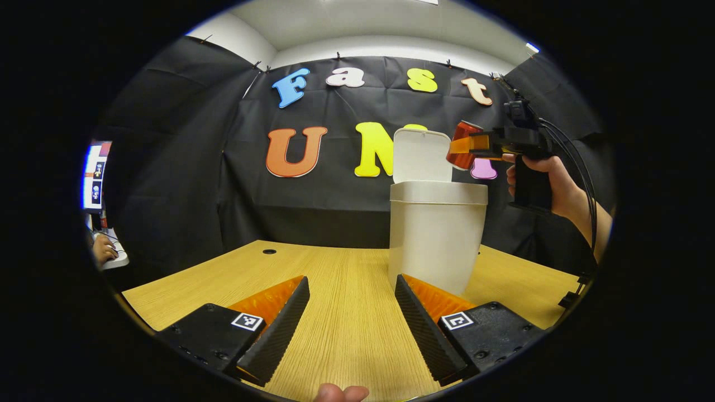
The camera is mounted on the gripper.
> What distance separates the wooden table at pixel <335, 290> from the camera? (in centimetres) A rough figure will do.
36cm
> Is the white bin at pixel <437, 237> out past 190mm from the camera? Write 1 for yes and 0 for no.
1
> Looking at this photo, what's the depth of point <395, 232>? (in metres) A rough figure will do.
0.38m
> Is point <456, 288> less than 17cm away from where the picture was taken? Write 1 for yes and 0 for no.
0
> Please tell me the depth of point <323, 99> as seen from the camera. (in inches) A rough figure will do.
29in
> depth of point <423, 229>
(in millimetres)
291mm
